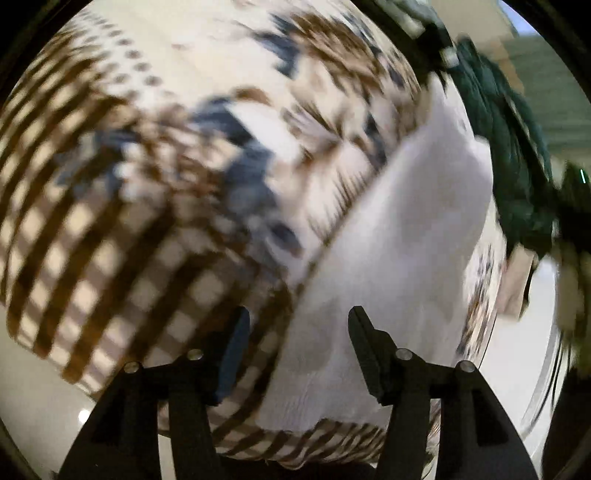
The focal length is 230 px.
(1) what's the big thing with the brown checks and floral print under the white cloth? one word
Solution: blanket
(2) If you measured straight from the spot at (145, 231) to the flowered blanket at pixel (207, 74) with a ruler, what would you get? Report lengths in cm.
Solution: 11.5 centimetres
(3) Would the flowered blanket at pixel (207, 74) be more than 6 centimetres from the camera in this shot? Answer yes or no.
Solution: Yes
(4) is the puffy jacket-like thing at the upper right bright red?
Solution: no, it's dark green
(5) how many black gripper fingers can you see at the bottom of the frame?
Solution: There are two black gripper fingers.
